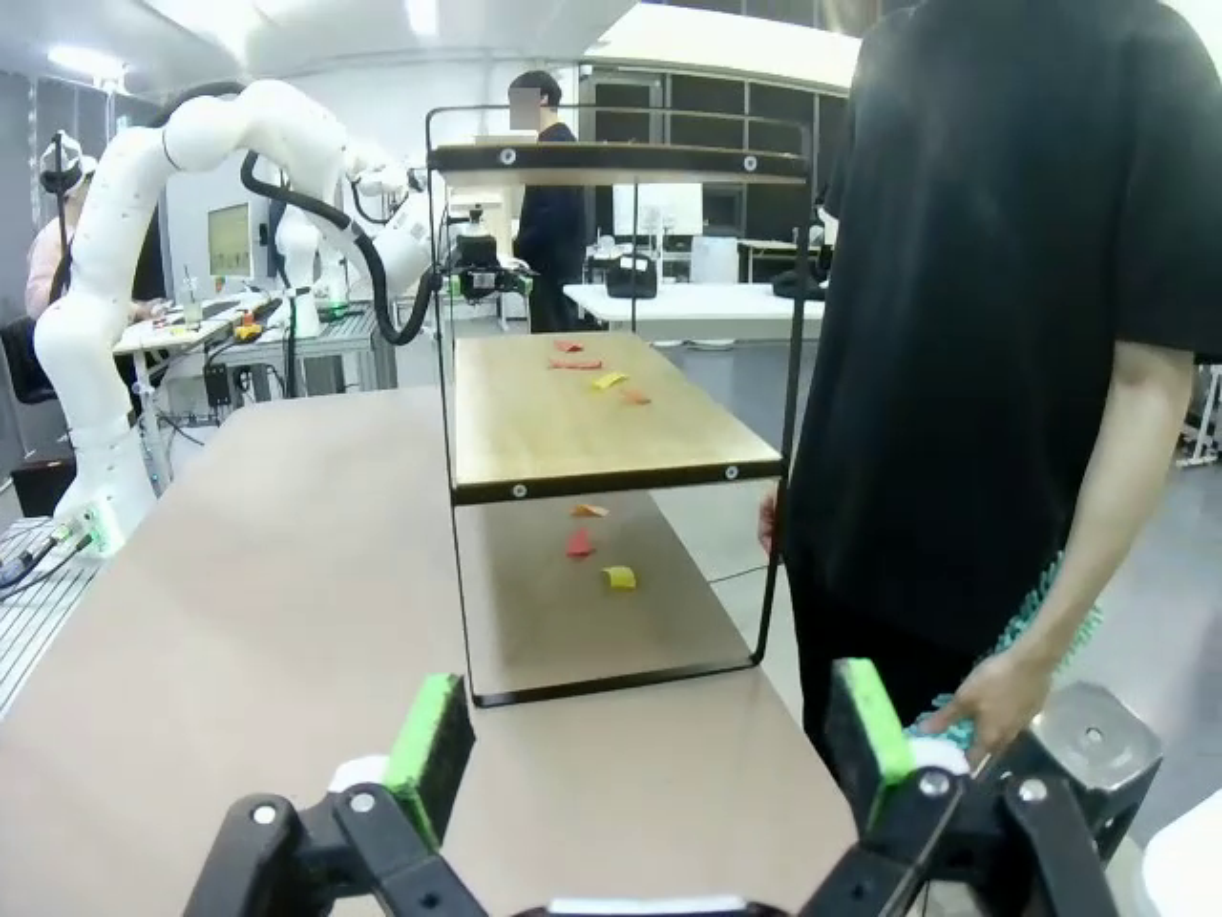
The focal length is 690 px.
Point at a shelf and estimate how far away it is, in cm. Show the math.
Location: (594, 409)
Endpoints: (450, 422), (712, 400)
Apparent size = sqrt((712 - 450)^2 + (422 - 400)^2) = 263 px
Real size ≈ 20.0 cm
Distance = focal length * real size / apparent size = 690 * 20.0 / 263 = 52.5 cm
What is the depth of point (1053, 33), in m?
0.387
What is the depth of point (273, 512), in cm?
71.1
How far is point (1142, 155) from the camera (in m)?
0.356
